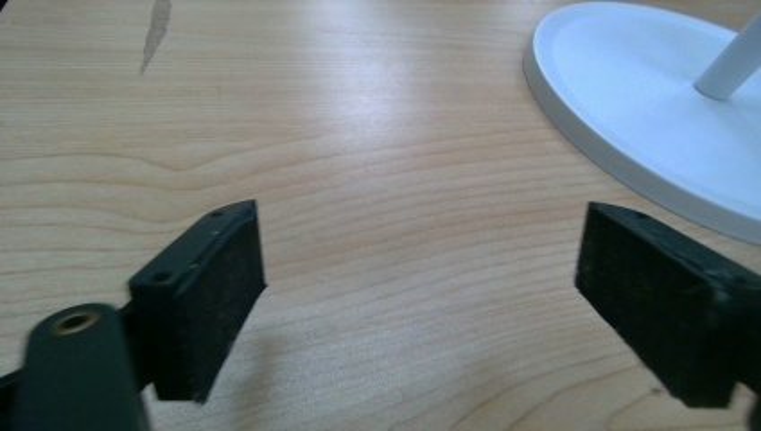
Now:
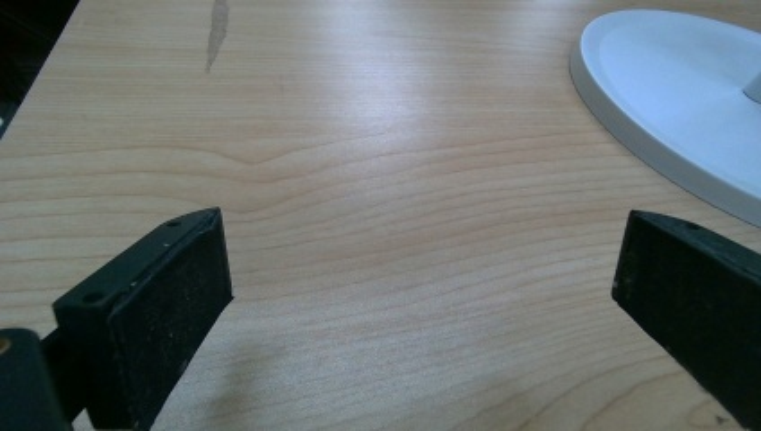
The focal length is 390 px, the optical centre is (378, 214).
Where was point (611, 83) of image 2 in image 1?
[561, 79]
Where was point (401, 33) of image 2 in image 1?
[351, 29]
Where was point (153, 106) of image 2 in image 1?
[78, 111]
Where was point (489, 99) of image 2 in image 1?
[436, 97]
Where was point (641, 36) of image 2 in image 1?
[598, 30]
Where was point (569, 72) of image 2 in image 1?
[523, 67]
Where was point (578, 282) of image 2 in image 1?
[509, 287]
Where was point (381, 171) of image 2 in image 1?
[314, 175]
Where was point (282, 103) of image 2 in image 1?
[218, 105]
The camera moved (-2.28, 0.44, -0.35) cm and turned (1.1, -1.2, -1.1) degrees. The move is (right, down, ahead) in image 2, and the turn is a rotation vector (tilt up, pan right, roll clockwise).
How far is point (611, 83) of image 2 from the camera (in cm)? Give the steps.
Same point in image 1: (561, 79)
Lens distortion: small
Without the rotation = (561, 79) rotated by (-1.1, 1.2, 1.1) degrees = (572, 90)
Disparity in x = 572 - 611 = -39 px
Pixels from centre = 572 - 378 = 194 px
Depth = (focal length * move right - pixels from centre * move ahead) / disparity = (390 * (-2.28) - 194 * (-0.35)) / (-39) = (-889.2 - (-67.9)) / (-39) = -821.3 / (-39) = 21.1 cm
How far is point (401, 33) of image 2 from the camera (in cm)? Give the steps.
Same point in image 1: (351, 29)
Lens distortion: small
Without the rotation = (351, 29) rotated by (-1.1, 1.2, 1.1) degrees = (363, 38)
Disparity in x = 363 - 401 = -38 px
Pixels from centre = 363 - 378 = -15 px
Depth = (focal length * move right - pixels from centre * move ahead) / disparity = (390 * (-2.28) - (-15) * (-0.35)) / (-38) = (-889.2 - 5.25) / (-38) = -894.45 / (-38) = 23.5 cm
